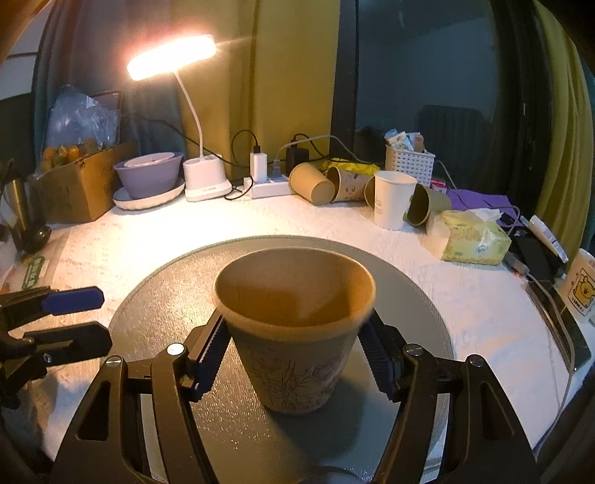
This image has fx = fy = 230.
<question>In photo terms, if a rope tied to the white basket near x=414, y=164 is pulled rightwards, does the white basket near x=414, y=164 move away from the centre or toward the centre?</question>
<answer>away from the centre</answer>
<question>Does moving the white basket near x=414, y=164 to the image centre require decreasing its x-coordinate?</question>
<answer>yes</answer>
